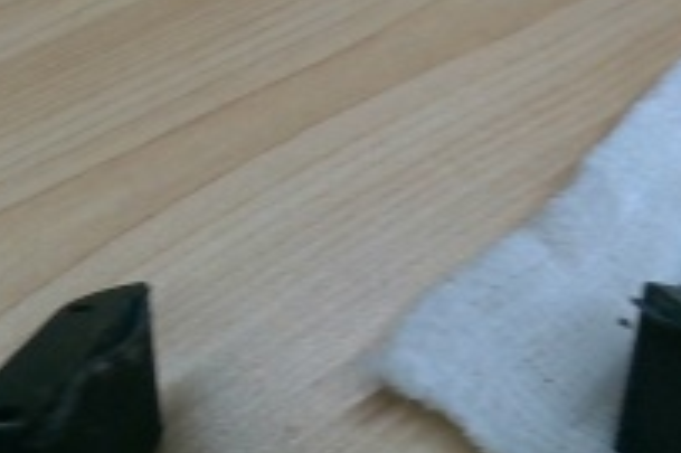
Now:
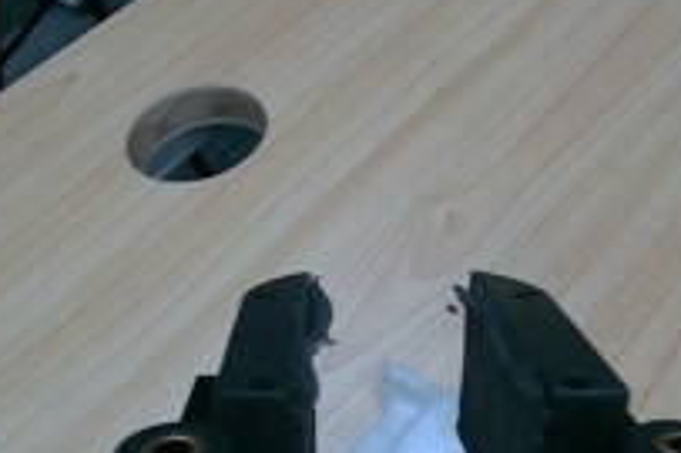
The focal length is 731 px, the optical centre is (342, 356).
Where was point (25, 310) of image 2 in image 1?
out of view
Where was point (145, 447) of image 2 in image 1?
on the gripper
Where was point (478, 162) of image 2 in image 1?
out of view
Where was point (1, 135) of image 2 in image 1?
out of view
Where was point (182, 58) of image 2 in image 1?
out of view
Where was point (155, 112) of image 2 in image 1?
out of view
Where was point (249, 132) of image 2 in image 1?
out of view
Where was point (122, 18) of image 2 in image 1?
out of view
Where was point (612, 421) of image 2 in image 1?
on the gripper
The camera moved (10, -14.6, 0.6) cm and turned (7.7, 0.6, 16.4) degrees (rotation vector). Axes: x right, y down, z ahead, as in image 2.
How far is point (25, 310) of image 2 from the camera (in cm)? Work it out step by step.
Same point in image 1: out of view, so can't triangulate
Depth by eye ~ 21.6 cm
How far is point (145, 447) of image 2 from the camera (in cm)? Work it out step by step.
Same point in image 1: it moves with the camera, so can't triangulate
Depth by eye ~ 7.1 cm
